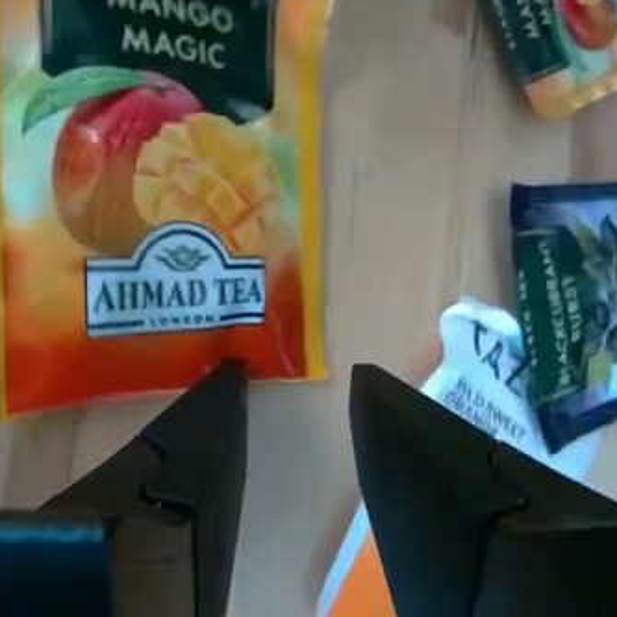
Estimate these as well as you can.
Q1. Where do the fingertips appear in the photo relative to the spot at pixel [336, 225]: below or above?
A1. Below.

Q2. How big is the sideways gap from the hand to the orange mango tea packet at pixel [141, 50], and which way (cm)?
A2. Left by 3cm.

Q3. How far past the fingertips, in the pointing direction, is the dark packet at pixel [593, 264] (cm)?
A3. 6cm.

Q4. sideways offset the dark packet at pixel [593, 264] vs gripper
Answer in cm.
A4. Right by 8cm.

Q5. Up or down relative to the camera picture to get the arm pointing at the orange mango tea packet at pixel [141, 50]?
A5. Up.

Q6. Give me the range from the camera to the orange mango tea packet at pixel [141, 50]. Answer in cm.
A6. 10cm.

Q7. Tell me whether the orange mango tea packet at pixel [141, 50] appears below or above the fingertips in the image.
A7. Above.

